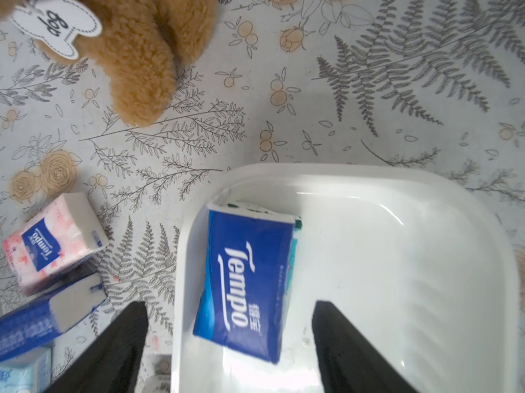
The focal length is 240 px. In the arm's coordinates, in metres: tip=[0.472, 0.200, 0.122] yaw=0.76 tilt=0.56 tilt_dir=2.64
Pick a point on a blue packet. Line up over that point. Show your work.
Blue packet: at (253, 235)
Going straight down, the gripper lands at: (244, 280)
Gap right in the picture ≈ 0.005 m
Gap up in the picture ≈ 0.023 m
Picture right, in the arm's axes = (cos(yaw), sin(yaw)) = (cos(0.76), sin(0.76)) = (0.725, 0.689)
Picture up, in the arm's axes = (-sin(yaw), cos(yaw)) = (-0.689, 0.725)
Move = gap right · picture right + gap up · picture up = 0.005 · (0.725, 0.689) + 0.023 · (-0.689, 0.725) = (-0.012, 0.020) m
Target = tip + move = (0.472, 0.200) + (-0.012, 0.020) = (0.460, 0.220) m
Length of the move = √((-0.012)² + 0.020²) = 0.023 m
Lined up before moving (within 0.02 m)? 0.023 ≥ 0.02, so no
